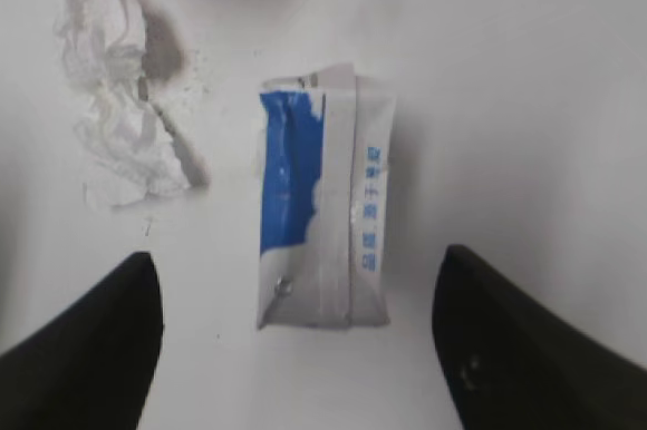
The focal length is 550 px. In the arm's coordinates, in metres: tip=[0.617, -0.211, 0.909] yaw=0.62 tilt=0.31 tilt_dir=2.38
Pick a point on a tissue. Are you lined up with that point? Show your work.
Tissue: at (114, 113)
Spot straight below the gripper: (302, 267)
Error right in the picture ≈ -0.079 m
Error up in the picture ≈ 0.041 m
Picture right, in the arm's axes = (cos(yaw), sin(yaw)) = (cos(0.62), sin(0.62)) = (0.814, 0.581)
Picture up, in the arm's axes = (-sin(yaw), cos(yaw)) = (-0.581, 0.814)
Move = error right · picture right + error up · picture up = -0.079 · (0.814, 0.581) + 0.041 · (-0.581, 0.814) = (-0.088, -0.013) m
Goal = tip + move = (0.617, -0.211) + (-0.088, -0.013) = (0.529, -0.224) m
Distance to move = √((-0.088)² + (-0.013)²) = 0.089 m
Lined up (within 0.02 m)? 0.089 ≥ 0.02, so no
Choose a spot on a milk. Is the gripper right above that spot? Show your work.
Milk: at (319, 213)
Spot straight below the gripper: (302, 267)
Error right in the picture ≈ 0.004 m
Error up in the picture ≈ 0.014 m
Picture right, in the arm's axes = (cos(yaw), sin(yaw)) = (cos(0.62), sin(0.62)) = (0.814, 0.581)
Picture up, in the arm's axes = (-sin(yaw), cos(yaw)) = (-0.581, 0.814)
Move = error right · picture right + error up · picture up = 0.004 · (0.814, 0.581) + 0.014 · (-0.581, 0.814) = (-0.005, 0.014) m
Goal = tip + move = (0.617, -0.211) + (-0.005, 0.014) = (0.612, -0.197) m
Distance to move = √((-0.005)² + 0.014²) = 0.015 m
Lined up (within 0.02 m)? 0.015 < 0.02, so yes
